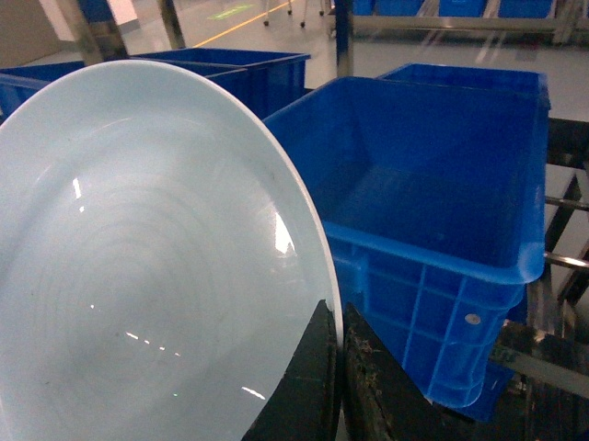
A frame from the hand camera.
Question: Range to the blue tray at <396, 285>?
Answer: 28 cm

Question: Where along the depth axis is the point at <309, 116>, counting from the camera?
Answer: 59 cm

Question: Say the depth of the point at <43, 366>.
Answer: 14 cm

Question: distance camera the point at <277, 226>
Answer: 11 cm

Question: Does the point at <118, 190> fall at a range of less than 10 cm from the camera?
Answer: No

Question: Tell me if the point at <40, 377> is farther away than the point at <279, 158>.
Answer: Yes

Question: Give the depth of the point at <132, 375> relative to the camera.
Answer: 13 cm

